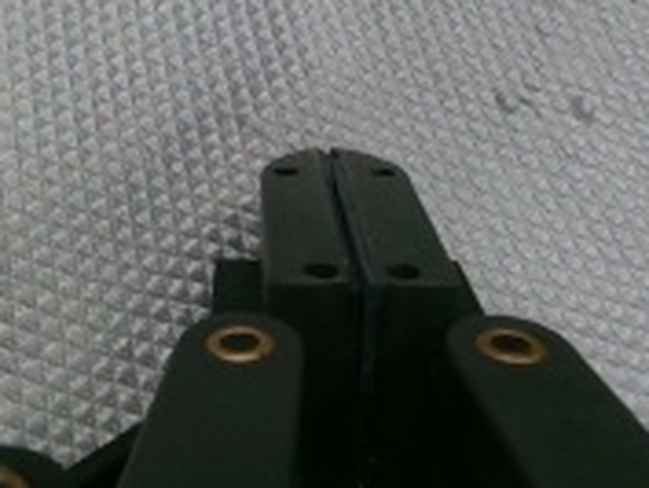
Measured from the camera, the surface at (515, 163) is 0.157 metres away.
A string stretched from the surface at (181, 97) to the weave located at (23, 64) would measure 0.031 metres.
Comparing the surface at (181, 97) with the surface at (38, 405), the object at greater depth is the surface at (181, 97).
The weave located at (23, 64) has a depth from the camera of 0.144 metres.
